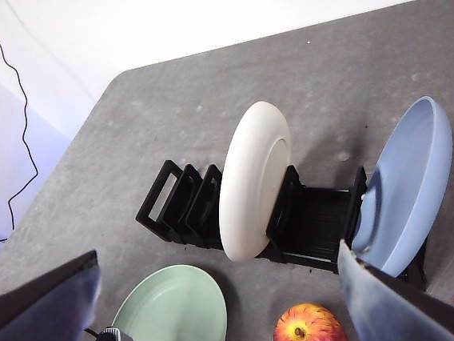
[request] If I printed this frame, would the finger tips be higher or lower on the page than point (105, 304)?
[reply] higher
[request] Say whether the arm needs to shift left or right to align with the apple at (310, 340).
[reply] right
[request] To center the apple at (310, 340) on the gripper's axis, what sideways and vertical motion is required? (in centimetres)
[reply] 8.9 right and 19.8 down
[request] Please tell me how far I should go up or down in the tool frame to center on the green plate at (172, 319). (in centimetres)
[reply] 29.5 down
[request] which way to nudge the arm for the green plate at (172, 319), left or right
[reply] left
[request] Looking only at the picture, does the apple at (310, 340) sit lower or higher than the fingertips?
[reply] lower
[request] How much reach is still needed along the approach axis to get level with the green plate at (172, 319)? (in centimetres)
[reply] 30.9
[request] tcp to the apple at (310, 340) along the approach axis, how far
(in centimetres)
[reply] 16.7
